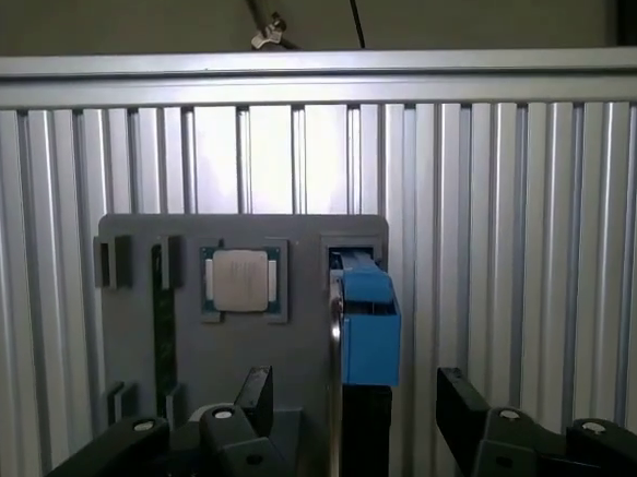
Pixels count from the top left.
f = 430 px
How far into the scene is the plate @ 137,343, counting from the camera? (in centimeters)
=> 30.9 centimeters.
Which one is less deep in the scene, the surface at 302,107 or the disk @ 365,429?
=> The disk @ 365,429.
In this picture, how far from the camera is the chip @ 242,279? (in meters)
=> 0.290 meters.
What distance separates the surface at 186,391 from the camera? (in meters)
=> 0.310 meters.
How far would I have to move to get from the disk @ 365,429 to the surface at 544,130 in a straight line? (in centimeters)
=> 25.0 centimeters.
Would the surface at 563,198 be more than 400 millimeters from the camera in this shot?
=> No.
